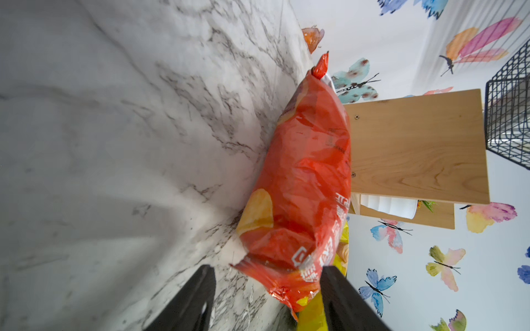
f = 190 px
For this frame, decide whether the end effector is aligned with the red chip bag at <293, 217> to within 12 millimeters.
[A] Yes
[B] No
B

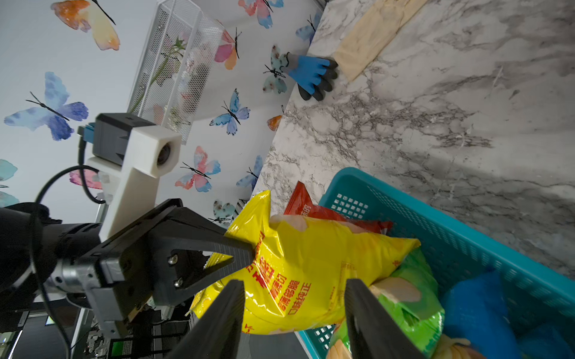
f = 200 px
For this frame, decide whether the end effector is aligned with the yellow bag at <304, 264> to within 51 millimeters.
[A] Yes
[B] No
A

